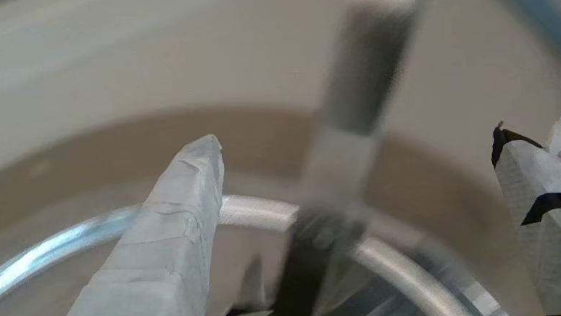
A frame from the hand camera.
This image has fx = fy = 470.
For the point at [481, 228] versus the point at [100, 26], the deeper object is the point at [100, 26].
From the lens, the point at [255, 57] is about 19.9 centimetres away.
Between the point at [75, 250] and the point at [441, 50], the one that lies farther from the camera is the point at [441, 50].
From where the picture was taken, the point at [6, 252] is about 16.5 centimetres away.
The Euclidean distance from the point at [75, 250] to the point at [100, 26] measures 9.1 centimetres.
